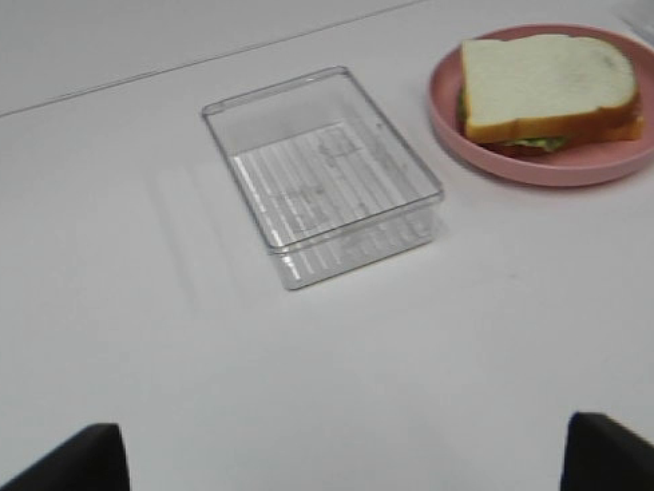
Prompt: From this view, does the bread slice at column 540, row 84 appear narrower than 10cm?
Response: Nope

Prompt: Tell me whether the bread slice needs to go down or up in the image to reach the pink plate at column 594, row 162.
Response: Down

Prompt: Is it left or right that the pink plate at column 594, row 162 needs to move in order to be horizontally centred in the image?
Response: Left

